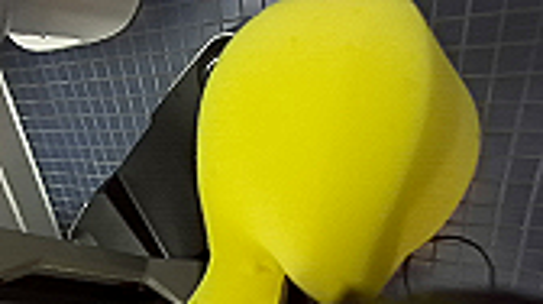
Question: Which of these is closer to the viewer: the spot at column 56, row 221 or the spot at column 88, row 211?
Answer: The spot at column 88, row 211.

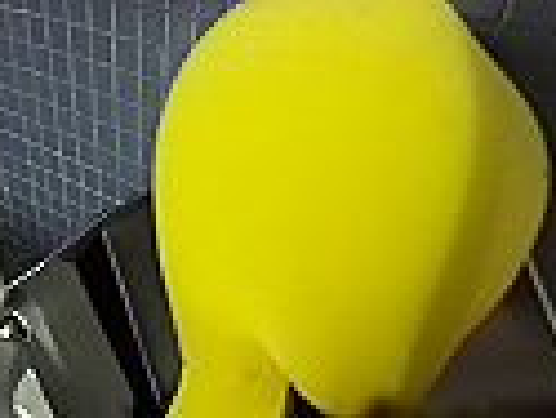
Question: Which of these is closer to the viewer: the spot at column 122, row 344 or the spot at column 68, row 389?
Answer: The spot at column 122, row 344.

